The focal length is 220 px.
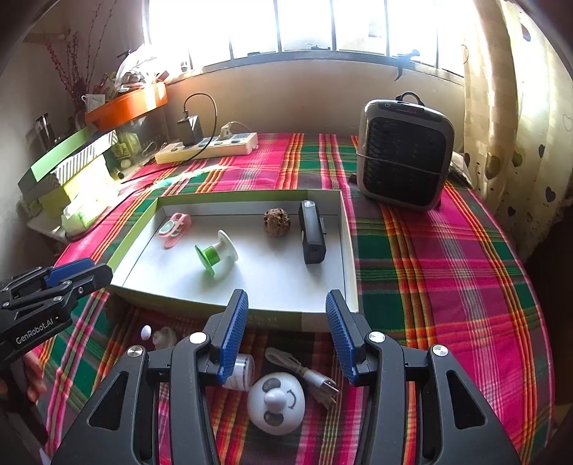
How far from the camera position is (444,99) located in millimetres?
371

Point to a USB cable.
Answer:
(308, 377)

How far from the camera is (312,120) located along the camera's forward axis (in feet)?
1.71

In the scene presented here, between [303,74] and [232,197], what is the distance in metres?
0.43

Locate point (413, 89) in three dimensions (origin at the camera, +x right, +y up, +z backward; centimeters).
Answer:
(32.4, 38.1, -38.8)

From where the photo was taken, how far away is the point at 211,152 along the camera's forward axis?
16.64 inches

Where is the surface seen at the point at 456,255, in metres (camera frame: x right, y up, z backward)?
(0.196, -0.017, -0.196)

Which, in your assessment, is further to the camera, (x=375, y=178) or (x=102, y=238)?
(x=102, y=238)

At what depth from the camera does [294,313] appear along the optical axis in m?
0.14

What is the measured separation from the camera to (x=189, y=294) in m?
0.19

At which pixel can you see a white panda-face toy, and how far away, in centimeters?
(276,402), 10.5 centimeters

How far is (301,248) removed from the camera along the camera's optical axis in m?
0.22

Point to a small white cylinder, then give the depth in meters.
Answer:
(242, 372), 0.118 meters

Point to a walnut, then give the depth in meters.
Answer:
[277,222], 0.220 meters

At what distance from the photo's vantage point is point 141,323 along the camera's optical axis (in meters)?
0.17

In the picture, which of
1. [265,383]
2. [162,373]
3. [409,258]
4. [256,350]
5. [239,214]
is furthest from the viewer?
[239,214]

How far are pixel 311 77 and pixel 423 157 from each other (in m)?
0.41

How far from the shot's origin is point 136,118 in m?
0.43

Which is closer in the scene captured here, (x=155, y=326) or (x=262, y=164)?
(x=155, y=326)

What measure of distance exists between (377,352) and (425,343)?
113mm

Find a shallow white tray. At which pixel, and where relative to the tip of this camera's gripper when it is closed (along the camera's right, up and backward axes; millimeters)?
[349, 250], offset (52, 28, -47)

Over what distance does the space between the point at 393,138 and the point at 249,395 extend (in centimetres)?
27.2

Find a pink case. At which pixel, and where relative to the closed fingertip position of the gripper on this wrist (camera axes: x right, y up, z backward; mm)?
(178, 225), offset (-127, 54, -109)
